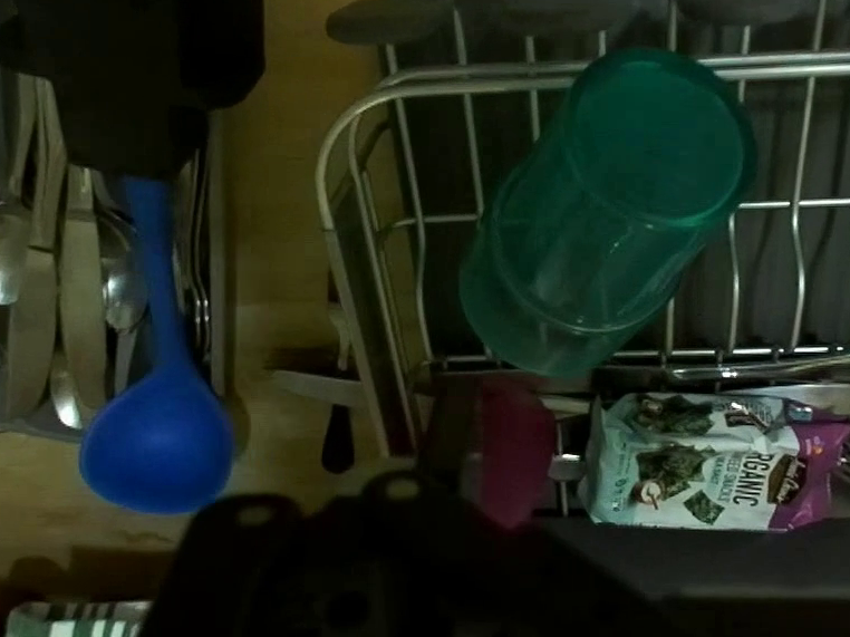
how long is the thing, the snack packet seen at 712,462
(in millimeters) Roughly 136 millimeters
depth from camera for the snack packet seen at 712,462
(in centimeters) Roughly 43.7 centimeters
